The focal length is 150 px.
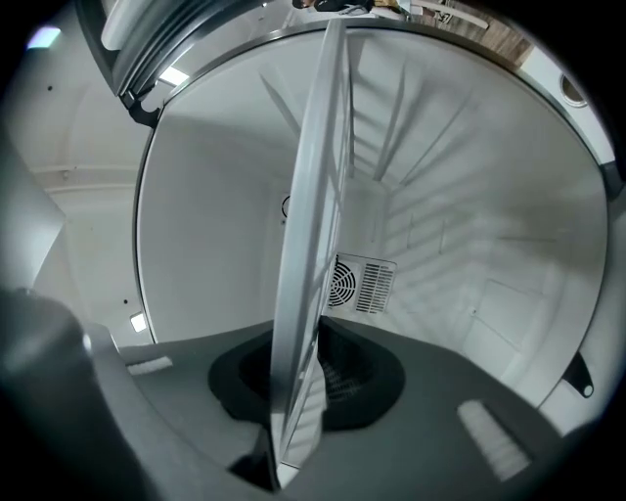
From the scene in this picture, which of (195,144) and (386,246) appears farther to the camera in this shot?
(386,246)

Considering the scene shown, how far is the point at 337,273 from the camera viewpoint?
9.67 inches

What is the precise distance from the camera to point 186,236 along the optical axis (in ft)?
0.446

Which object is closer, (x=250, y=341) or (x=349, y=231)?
(x=250, y=341)

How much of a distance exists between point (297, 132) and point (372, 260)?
0.685 feet

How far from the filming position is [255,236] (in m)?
0.254

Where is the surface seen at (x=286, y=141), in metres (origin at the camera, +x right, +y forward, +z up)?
(-0.028, 0.140, 0.117)

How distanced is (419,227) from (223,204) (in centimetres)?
29.8

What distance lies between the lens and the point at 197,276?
0.513 ft

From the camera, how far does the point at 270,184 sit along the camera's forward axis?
10.13 inches

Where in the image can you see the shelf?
[315,225]

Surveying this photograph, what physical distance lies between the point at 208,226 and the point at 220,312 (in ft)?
0.438

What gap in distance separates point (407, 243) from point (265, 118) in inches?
9.98

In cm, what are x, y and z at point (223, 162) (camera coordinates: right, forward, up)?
(-11.4, 15.8, 11.0)

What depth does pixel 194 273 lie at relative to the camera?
152mm

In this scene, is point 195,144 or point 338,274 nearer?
point 195,144

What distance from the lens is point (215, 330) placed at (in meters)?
0.191

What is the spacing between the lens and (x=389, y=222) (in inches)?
8.85
